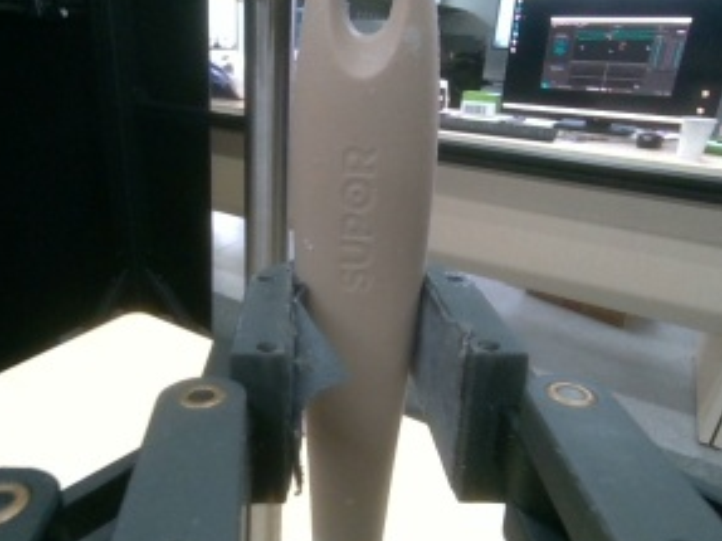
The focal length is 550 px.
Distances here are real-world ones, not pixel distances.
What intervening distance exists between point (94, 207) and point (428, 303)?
1.437 meters

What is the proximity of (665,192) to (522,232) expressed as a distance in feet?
1.836

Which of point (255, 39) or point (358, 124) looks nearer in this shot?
point (358, 124)

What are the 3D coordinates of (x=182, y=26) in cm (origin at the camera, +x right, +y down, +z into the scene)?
(-40.3, -55.1, 119.6)

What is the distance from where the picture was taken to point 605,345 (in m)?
1.990

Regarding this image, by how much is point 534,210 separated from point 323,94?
1516 mm

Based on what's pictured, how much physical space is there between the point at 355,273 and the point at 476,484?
3.7 cm

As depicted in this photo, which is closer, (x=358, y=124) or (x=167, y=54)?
(x=358, y=124)

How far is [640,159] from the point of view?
1.096m

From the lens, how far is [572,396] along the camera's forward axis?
7.4 cm

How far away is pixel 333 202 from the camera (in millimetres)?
90

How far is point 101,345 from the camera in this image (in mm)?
610

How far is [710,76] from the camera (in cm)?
158.8

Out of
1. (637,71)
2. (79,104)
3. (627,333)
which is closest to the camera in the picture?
(79,104)

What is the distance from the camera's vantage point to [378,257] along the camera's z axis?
0.092m

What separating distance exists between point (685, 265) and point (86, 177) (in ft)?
4.908

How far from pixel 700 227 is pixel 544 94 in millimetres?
641

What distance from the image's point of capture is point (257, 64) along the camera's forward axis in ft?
0.648

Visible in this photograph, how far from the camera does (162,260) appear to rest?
1.471 metres

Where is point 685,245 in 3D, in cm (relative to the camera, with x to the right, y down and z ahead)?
(78.4, -6.1, 140.9)

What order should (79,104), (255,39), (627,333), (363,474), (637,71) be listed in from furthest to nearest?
(627,333), (637,71), (79,104), (255,39), (363,474)

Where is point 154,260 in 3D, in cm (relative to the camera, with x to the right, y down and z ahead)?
(-57.5, -2.8, 147.6)

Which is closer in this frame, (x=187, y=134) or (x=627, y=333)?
(x=187, y=134)
